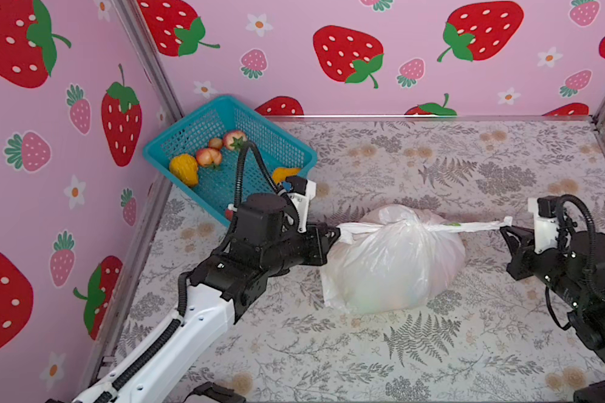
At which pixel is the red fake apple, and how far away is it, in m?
(213, 158), 1.097 m
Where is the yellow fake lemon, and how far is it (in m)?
(185, 166), 1.067 m
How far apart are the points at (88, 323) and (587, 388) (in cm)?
91.7
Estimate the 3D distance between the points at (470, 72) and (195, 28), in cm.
69.2
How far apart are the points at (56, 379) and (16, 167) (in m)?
0.387
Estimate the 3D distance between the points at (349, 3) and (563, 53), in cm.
55.8
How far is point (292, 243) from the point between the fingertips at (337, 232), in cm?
13.1
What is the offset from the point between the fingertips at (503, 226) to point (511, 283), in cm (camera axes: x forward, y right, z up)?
10.3, 4.7, -13.5
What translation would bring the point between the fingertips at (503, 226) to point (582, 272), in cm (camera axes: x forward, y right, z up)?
-19.7, 5.2, -3.7
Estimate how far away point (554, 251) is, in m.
0.724
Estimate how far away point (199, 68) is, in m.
1.135
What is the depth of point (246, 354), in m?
0.845
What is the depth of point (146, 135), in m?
1.081
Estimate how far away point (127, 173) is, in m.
1.029
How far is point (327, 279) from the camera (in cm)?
85.0
